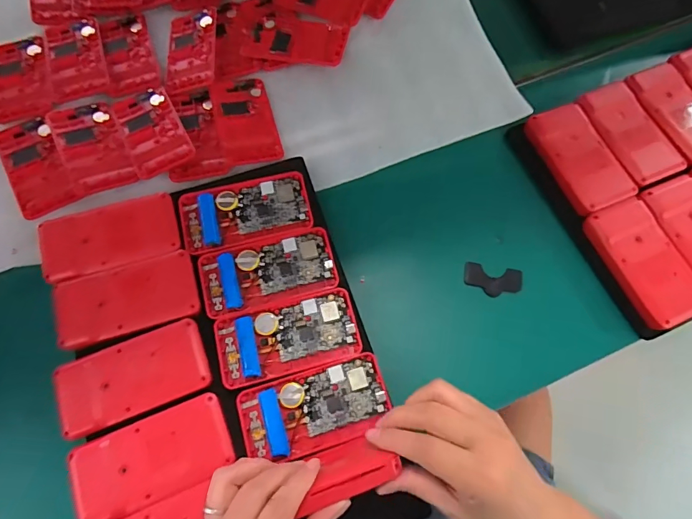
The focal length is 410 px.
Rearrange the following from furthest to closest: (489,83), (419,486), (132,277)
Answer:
1. (489,83)
2. (132,277)
3. (419,486)

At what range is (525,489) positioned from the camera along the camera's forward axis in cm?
26.5

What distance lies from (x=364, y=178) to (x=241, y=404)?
0.248 m

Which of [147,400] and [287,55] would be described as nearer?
[147,400]

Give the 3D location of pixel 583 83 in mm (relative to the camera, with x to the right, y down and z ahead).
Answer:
(282, -209, 485)

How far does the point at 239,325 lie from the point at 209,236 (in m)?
0.092

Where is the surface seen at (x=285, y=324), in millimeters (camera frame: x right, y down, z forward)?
(-54, 58, 364)

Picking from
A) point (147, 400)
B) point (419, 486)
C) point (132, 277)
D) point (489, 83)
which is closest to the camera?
point (419, 486)

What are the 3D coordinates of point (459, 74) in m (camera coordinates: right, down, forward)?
(0.123, -0.200, 0.441)

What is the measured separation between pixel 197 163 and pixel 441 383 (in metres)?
0.317

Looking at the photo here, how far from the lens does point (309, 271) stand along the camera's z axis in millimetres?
379

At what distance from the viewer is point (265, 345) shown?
1.162 ft

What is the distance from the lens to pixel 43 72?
46.1 cm

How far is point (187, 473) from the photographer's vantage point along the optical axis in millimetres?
318

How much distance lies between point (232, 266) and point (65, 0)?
42.1 centimetres

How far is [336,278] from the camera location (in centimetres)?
37.6

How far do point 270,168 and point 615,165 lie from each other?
13.81 inches

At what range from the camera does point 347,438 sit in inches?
13.18

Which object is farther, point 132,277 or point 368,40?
point 368,40

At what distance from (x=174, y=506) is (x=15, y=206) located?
1.062 ft

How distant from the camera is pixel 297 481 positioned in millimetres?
270

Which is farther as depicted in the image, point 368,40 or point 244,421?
point 368,40

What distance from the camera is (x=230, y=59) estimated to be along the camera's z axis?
465mm
